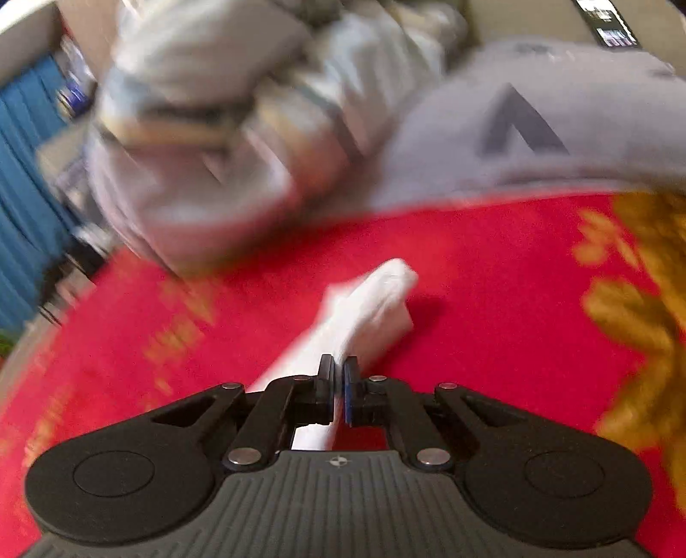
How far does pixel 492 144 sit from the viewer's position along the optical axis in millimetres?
251

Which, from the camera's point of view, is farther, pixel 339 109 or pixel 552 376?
pixel 339 109

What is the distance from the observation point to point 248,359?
266mm

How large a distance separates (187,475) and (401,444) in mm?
44

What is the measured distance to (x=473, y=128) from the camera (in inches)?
10.33

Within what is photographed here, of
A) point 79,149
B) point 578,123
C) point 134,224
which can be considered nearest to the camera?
point 578,123

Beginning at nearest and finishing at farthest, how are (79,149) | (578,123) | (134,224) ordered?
(578,123), (134,224), (79,149)

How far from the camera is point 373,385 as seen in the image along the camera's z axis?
0.321 feet

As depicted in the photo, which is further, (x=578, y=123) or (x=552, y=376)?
(x=578, y=123)

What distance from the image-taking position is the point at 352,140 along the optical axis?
302 millimetres

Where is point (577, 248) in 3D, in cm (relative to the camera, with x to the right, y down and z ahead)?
(16.1, -2.6, 17.2)

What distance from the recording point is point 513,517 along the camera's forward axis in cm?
3.6

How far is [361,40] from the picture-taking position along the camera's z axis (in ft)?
0.93

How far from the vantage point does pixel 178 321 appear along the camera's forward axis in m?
0.39

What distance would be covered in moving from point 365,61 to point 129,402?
1.547 feet

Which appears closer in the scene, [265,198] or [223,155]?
[223,155]

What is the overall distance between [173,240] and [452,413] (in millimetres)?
369

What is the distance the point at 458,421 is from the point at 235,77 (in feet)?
1.03

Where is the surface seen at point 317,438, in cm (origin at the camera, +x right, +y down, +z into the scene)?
(-1.0, 7.0, 13.7)

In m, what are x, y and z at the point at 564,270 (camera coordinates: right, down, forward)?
(0.143, -0.011, 0.169)

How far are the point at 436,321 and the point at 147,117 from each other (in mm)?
284

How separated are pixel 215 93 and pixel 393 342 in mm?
261

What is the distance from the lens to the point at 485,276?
0.20m
